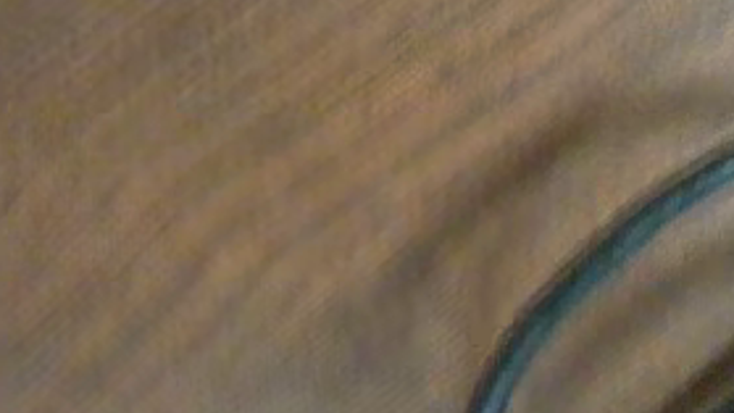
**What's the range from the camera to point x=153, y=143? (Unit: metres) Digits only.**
0.147

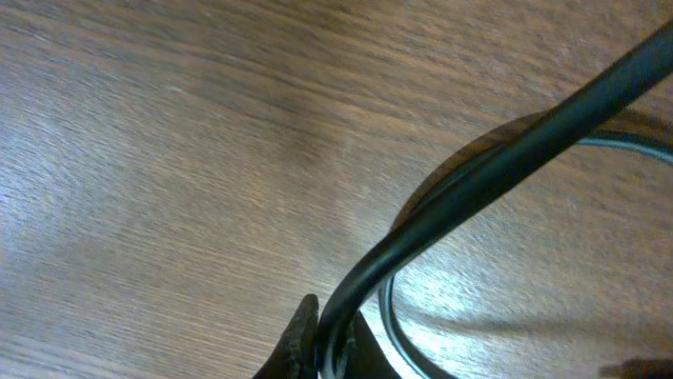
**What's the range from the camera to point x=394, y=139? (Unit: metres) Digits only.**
0.126

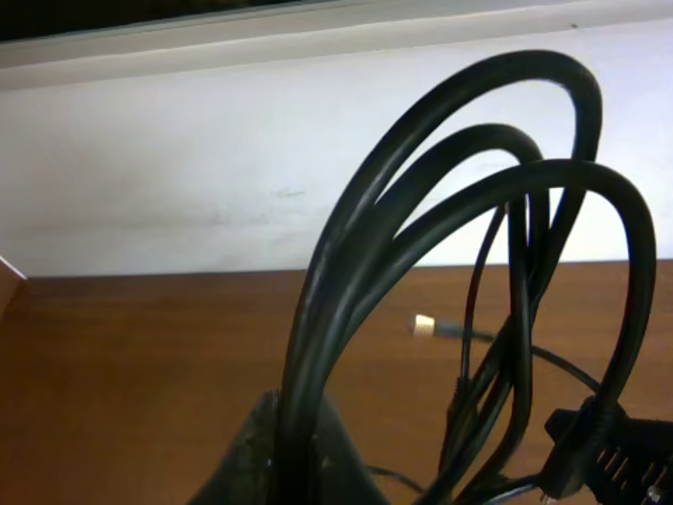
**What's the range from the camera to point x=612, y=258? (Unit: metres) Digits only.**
0.689

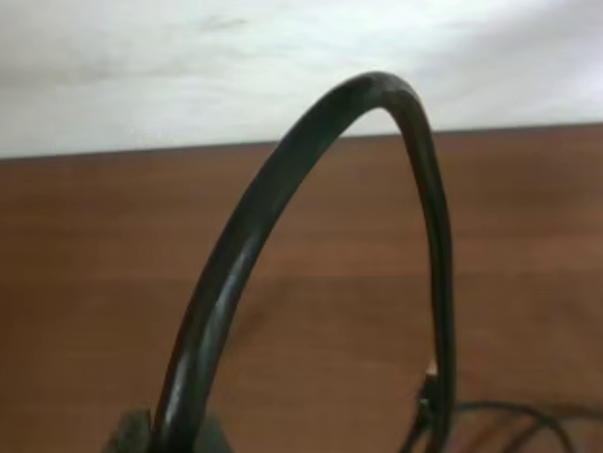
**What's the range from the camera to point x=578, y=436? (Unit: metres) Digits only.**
0.531

